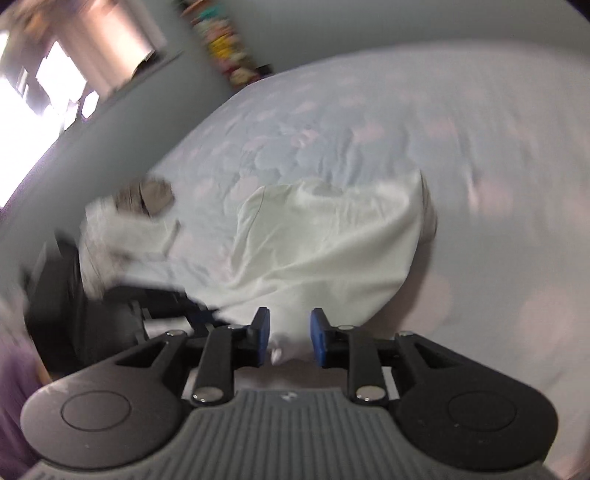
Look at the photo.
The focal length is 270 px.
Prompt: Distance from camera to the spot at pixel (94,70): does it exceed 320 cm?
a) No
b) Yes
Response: a

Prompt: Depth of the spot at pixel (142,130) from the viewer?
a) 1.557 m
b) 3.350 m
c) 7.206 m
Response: a

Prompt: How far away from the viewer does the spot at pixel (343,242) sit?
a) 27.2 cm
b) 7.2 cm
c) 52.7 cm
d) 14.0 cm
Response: a

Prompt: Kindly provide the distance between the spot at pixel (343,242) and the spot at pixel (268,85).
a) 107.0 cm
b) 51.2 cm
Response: a

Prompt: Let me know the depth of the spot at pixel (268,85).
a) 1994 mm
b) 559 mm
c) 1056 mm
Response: c

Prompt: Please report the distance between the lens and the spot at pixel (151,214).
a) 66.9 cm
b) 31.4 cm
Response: a

